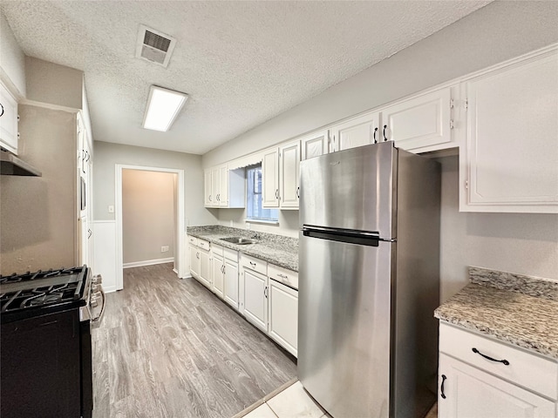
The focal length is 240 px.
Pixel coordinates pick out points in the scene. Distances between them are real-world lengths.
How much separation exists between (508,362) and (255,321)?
212cm

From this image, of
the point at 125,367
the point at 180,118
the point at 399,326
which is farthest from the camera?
the point at 180,118

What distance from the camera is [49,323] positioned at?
3.87 ft

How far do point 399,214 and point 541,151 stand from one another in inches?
26.9

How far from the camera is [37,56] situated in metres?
1.68

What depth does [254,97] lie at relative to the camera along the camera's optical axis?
7.82 ft

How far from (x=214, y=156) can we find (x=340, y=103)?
116 inches

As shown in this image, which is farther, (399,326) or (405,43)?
(405,43)

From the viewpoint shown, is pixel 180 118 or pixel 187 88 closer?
pixel 187 88

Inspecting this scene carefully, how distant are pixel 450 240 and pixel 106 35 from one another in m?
2.61

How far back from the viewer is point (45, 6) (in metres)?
1.29

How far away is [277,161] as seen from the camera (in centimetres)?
278

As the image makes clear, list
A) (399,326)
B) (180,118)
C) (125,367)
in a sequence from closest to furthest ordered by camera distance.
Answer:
1. (399,326)
2. (125,367)
3. (180,118)

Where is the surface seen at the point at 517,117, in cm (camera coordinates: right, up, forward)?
(118, 46, 117)

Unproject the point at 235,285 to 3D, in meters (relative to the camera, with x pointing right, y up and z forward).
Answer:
(-0.54, -0.96, 2.97)

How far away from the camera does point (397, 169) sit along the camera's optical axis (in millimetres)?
1244

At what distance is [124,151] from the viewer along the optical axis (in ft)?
13.4

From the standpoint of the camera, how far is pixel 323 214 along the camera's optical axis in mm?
1577

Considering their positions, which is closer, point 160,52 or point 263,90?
point 160,52

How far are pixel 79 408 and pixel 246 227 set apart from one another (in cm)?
286

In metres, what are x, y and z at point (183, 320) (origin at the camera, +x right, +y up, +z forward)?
(-1.18, -1.38, 2.93)

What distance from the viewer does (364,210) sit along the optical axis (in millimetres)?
1324

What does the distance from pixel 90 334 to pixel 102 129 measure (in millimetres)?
3038
